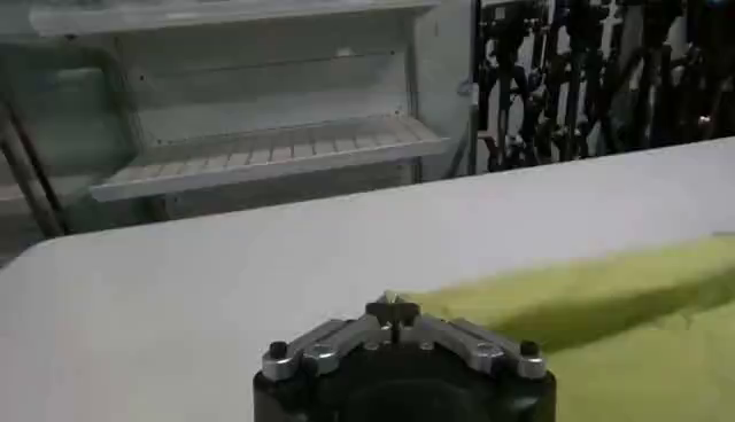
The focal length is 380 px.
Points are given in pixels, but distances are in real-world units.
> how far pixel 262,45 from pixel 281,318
Close to 108.4 centimetres.
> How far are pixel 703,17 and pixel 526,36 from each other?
Around 65.4 centimetres, point to point.
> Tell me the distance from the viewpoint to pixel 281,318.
Depth: 31.7 centimetres.
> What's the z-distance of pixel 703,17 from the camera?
Estimated at 119.5 centimetres.
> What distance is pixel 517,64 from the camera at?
That's 110.0 centimetres.
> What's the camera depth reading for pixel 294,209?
52.3 centimetres, roughly.
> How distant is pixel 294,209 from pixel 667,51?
About 137.4 centimetres, straight-line.
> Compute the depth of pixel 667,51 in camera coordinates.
It's 121.3 centimetres away.
